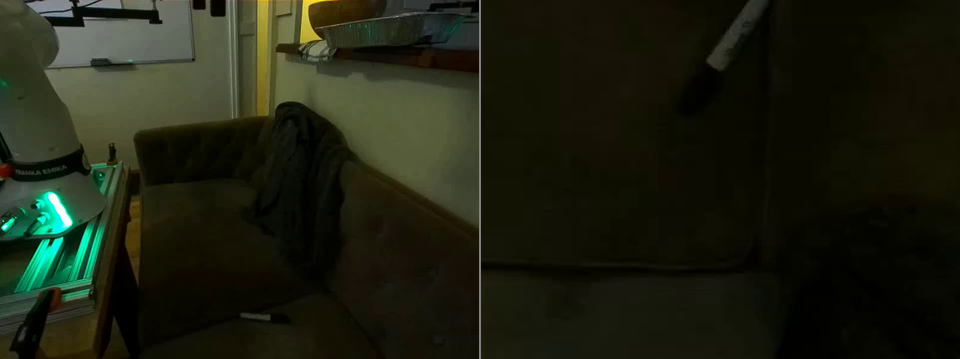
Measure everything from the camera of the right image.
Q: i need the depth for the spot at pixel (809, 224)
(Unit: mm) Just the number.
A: 936
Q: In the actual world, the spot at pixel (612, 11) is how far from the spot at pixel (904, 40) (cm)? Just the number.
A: 25.6
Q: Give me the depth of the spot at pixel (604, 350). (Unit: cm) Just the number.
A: 87.8
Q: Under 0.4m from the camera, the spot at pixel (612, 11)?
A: no
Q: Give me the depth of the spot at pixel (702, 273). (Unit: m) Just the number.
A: 0.970
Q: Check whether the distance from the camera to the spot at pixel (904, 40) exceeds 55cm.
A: yes
